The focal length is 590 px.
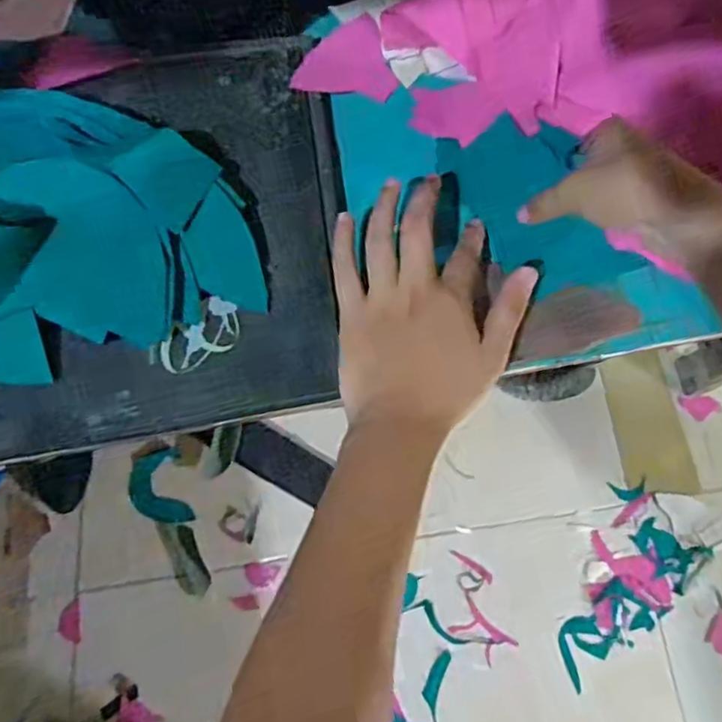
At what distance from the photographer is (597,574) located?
34.47 inches

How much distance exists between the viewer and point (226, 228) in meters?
0.342

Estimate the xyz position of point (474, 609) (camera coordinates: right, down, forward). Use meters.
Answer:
(0.167, 0.351, 0.872)

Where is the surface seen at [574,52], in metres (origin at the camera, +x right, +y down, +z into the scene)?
(0.147, -0.213, 0.375)

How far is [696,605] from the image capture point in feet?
2.805

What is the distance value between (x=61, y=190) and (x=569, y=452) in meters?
0.793

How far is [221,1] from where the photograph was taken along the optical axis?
411mm

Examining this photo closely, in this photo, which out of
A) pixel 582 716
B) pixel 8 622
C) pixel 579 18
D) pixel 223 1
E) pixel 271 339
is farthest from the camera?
pixel 8 622

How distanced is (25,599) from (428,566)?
57.3 cm

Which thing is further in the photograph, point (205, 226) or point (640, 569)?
point (640, 569)

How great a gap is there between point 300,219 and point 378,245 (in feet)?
0.200

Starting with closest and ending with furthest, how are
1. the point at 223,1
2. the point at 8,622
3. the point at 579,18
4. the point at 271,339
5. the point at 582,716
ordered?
the point at 271,339, the point at 579,18, the point at 223,1, the point at 582,716, the point at 8,622

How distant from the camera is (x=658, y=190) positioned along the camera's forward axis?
244mm

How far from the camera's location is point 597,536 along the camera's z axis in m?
0.889

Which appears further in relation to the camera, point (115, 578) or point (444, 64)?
point (115, 578)

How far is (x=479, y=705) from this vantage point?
0.844 metres

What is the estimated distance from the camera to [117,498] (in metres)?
0.984

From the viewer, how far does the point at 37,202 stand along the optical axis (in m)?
0.335

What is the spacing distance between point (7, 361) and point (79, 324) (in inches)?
1.53

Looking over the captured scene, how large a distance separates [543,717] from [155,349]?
79.1 centimetres

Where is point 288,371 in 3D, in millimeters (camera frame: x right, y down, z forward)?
(-37, 4, 331)

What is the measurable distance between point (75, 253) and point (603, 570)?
829 mm

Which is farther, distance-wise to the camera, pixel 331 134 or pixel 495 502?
pixel 495 502
